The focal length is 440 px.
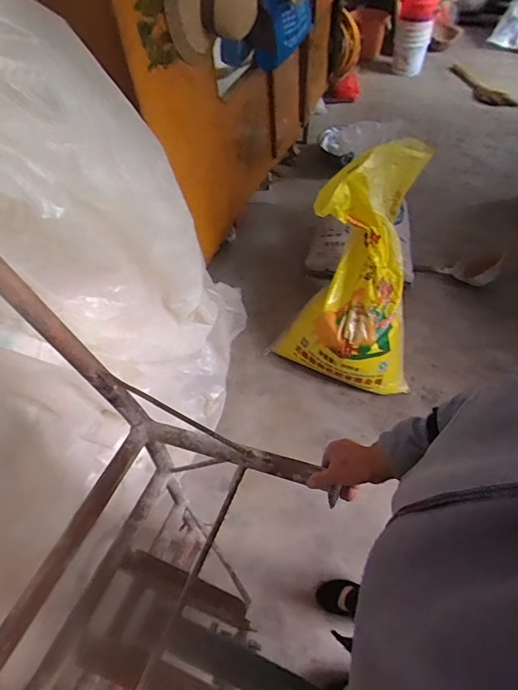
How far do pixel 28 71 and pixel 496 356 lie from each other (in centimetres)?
164.8

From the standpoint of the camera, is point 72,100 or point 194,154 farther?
point 194,154

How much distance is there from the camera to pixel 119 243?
0.97 meters

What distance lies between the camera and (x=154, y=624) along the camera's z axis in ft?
2.60

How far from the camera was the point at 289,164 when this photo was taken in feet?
8.20

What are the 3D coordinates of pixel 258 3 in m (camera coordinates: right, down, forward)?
(-0.001, -0.979, 1.250)

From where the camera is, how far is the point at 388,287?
1402mm

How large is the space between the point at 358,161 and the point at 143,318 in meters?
0.79

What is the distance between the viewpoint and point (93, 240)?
904mm

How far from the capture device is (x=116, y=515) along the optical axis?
128.9 cm

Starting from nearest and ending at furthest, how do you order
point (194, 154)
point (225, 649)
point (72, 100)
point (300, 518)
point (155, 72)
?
1. point (225, 649)
2. point (72, 100)
3. point (155, 72)
4. point (300, 518)
5. point (194, 154)

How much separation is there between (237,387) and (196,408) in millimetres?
194

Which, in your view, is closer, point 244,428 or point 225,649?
point 225,649

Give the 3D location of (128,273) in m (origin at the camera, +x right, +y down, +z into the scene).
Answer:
(-0.316, -0.173, 1.061)

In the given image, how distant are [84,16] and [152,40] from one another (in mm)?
167

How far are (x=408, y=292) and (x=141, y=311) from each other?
3.874 ft

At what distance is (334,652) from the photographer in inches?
44.69

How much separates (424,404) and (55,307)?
4.082 feet

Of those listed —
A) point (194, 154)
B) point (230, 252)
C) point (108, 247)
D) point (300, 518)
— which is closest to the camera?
point (108, 247)

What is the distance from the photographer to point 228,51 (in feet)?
5.50

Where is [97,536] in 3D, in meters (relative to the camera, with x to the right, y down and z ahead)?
(-0.465, 0.554, 1.260)

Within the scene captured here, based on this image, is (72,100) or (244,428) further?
(244,428)

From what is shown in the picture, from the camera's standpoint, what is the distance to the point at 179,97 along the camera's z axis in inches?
51.31
